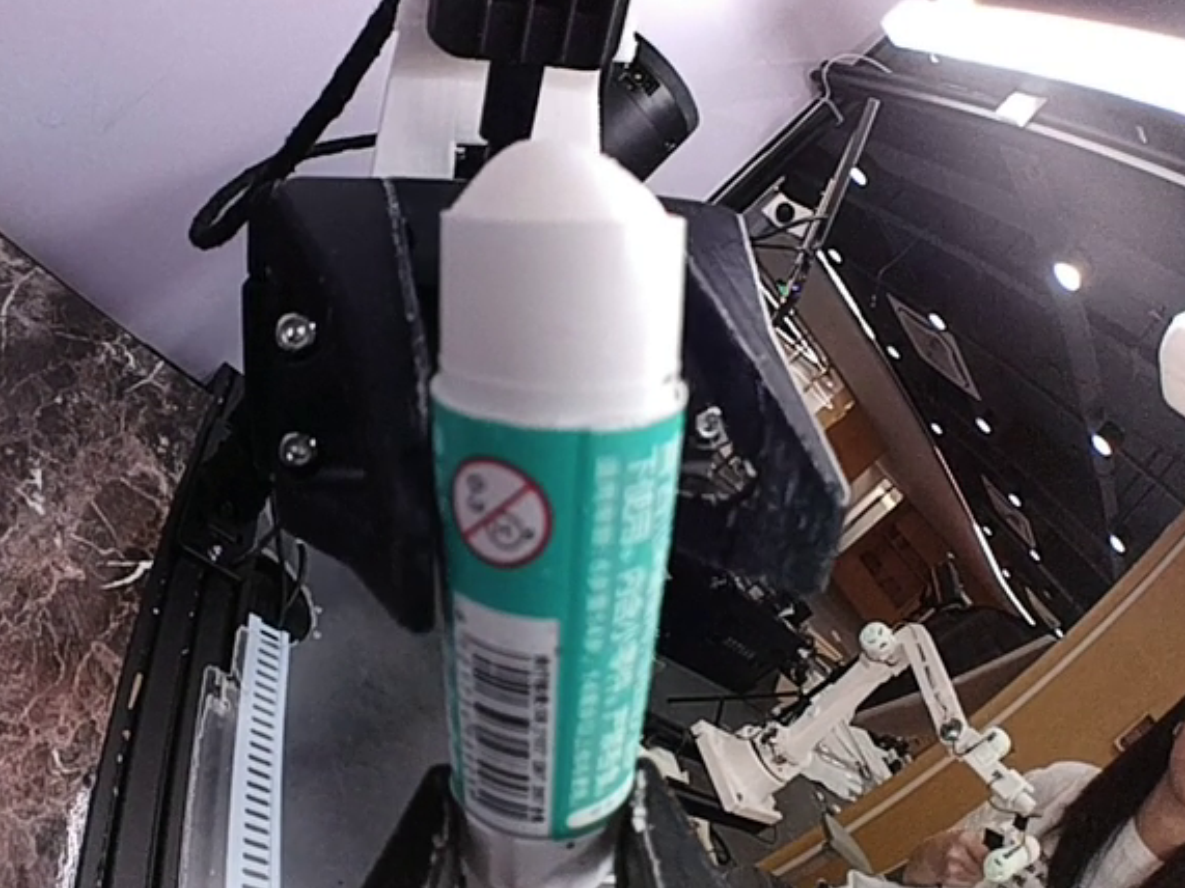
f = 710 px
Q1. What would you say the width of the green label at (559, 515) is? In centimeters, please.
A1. It's about 2.0 centimeters across.

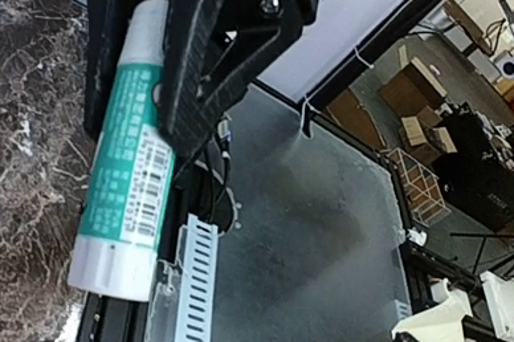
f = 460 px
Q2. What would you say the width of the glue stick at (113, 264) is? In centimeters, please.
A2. It's about 2.1 centimeters across.

